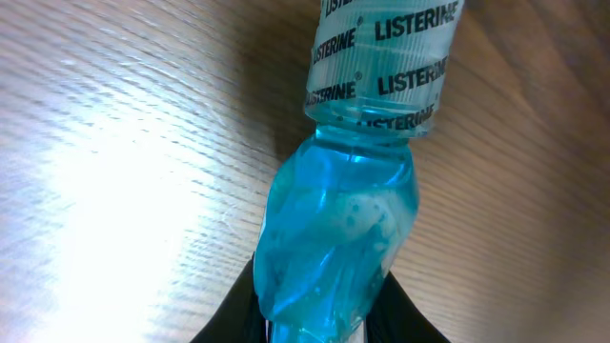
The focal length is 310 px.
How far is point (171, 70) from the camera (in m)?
0.099
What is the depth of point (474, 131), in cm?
13.2
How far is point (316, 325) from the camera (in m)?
0.060
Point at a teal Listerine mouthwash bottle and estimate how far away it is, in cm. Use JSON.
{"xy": [341, 210], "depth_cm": 6.1}
